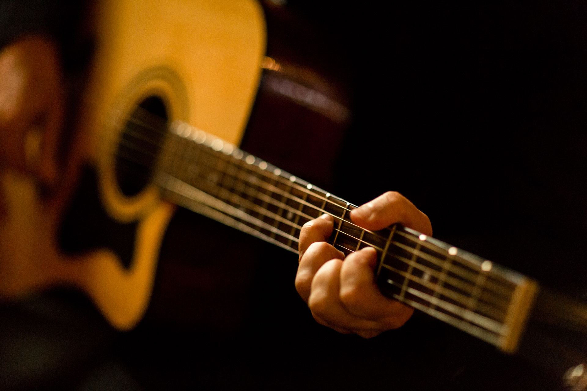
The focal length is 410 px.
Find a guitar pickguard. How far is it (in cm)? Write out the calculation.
Location: (95, 224)
Opposite edges: (75, 193), (125, 268)
Size in pixels = √((125 − 75)² + (268 − 193)²) = 90 px
True size ≈ 9.9 cm
Distance = focal length × true size / size in pixels = 410 × 9.9 / 90 = 45.1 cm
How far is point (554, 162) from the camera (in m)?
0.290
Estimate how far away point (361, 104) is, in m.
0.378
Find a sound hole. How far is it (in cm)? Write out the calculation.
Location: (140, 145)
Opposite edges: (125, 195), (155, 96)
Size in pixels = √((155 − 125)² + (195 − 96)²) = 103 px
True size ≈ 10.3 cm
Distance = focal length × true size / size in pixels = 410 × 10.3 / 103 = 41.0 cm
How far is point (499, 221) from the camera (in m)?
0.299
